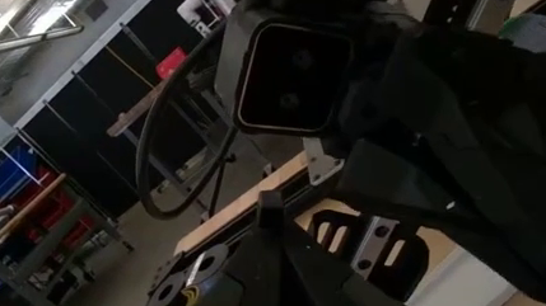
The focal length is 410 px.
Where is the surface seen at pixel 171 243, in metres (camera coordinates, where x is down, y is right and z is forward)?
(0.706, -0.798, 3.147)

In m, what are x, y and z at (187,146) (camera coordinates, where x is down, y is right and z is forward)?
(-0.057, -0.800, 3.805)

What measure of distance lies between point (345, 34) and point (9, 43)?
469.4 cm

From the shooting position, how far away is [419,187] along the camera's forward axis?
5.50 inches

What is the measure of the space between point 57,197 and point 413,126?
4198 millimetres

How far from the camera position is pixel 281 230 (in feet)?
0.323

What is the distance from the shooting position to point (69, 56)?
424.6 cm

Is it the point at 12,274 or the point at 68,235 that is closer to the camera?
the point at 12,274

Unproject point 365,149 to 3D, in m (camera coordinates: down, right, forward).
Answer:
(-0.001, 0.034, 0.154)

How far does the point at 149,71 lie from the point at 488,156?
4.306 metres

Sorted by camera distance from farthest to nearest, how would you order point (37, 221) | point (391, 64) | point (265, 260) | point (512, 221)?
1. point (37, 221)
2. point (391, 64)
3. point (512, 221)
4. point (265, 260)

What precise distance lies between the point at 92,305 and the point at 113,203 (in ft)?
4.953

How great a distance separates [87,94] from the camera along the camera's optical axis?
426.6 centimetres

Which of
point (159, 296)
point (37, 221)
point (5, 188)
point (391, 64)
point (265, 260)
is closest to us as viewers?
point (265, 260)

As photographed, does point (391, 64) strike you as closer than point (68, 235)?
Yes

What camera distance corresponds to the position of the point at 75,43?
422.8cm

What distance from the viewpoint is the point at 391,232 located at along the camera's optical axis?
202 mm

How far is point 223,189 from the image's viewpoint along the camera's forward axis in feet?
10.947

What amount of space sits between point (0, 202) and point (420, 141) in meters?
4.808

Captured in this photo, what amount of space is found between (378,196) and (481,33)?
0.063 metres

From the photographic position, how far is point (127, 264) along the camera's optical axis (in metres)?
3.424

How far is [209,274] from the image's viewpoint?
0.485 metres

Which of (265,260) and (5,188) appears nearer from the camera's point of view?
(265,260)
